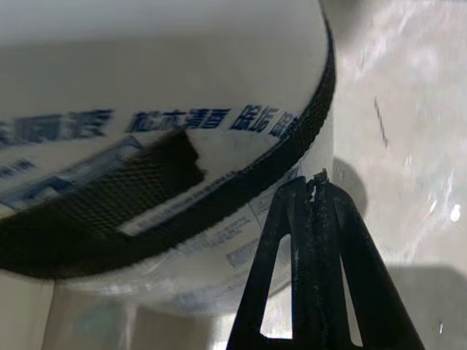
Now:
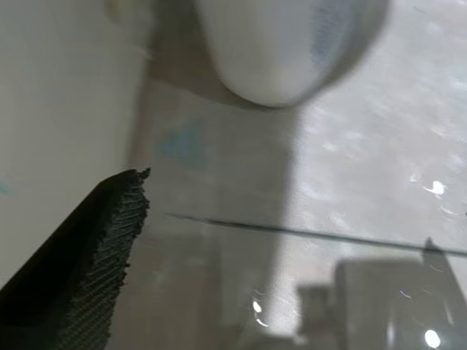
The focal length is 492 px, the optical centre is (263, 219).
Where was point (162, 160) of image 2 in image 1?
[76, 341]
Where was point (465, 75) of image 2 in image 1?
[392, 246]
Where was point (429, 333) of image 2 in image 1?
out of view
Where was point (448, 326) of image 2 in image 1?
out of view
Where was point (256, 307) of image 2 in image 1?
out of view
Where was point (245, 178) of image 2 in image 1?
out of view
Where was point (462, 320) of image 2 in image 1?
out of view
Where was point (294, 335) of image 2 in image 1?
out of view
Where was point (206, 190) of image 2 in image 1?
out of view
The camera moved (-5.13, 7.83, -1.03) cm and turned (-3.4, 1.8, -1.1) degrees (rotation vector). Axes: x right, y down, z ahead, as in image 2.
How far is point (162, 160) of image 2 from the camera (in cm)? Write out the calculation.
Match in image 1: (76, 341)
Lens distortion: small
Corrected for the turn = (76, 341) rotated by (3.4, -1.8, 1.1) degrees = (59, 308)
Shift in y = 308 - 160 = 148 px
Pixels from centre = 308 - 219 = 89 px
Depth = (focal length * move down - pixels from centre * move ahead) / shift = (492 * 7.83 - 89 * (-1.03)) / 148 = (3852.36 - (-91.67)) / 148 = 3944.03 / 148 = 26.6 cm
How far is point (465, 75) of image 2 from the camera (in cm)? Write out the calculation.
Match in image 1: (392, 246)
Lens distortion: small
Corrected for the turn = (392, 246) rotated by (3.4, -1.8, 1.1) degrees = (375, 219)
Shift in y = 219 - 75 = 144 px
Pixels from centre = 219 - 219 = 0 px
Depth = (focal length * move down - pixels from centre * move ahead) / shift = (492 * 7.83 - 0 * (-1.03)) / 144 = (3852.36 - 0) / 144 = 3852.36 / 144 = 26.8 cm
